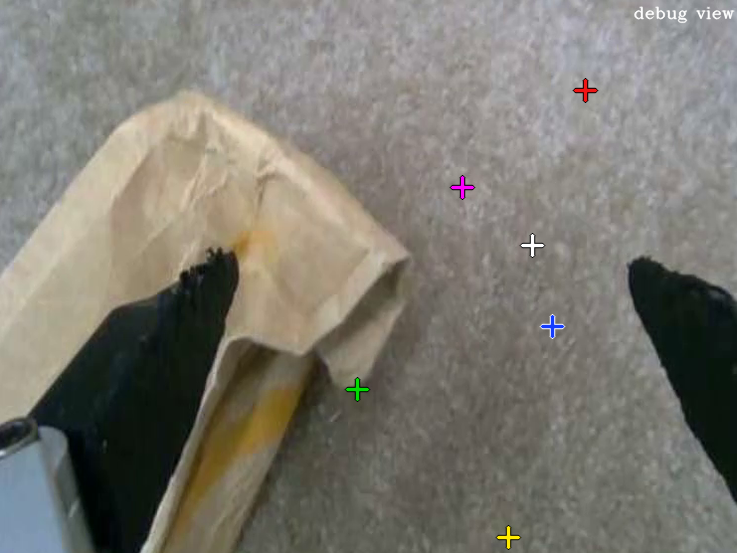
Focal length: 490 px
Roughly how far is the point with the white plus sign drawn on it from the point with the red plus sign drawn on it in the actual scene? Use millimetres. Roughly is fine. 64 mm
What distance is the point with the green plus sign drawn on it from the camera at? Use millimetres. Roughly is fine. 181 mm
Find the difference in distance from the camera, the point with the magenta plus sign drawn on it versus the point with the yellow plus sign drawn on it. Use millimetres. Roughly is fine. 36 mm
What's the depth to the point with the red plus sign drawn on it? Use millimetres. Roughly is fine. 211 mm
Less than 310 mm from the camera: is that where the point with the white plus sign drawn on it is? yes
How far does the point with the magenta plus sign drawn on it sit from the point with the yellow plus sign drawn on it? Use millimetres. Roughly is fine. 103 mm
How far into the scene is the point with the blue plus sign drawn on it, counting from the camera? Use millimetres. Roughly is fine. 183 mm
